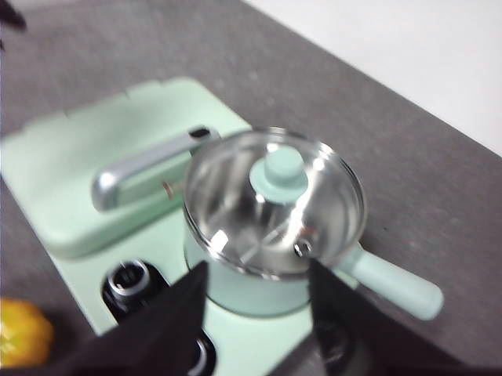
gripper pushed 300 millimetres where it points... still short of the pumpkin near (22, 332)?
Nope
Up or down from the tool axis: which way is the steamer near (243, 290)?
Down
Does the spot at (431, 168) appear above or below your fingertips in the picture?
Above
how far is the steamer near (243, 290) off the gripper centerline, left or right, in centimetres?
1.2 centimetres left
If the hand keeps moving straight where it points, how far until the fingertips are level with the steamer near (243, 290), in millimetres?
Approximately 131 millimetres
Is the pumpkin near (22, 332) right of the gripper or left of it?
Left
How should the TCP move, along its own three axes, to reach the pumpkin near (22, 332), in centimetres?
19.6 centimetres left, 14.7 centimetres down, 12.6 centimetres forward
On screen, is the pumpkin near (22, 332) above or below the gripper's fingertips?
Below
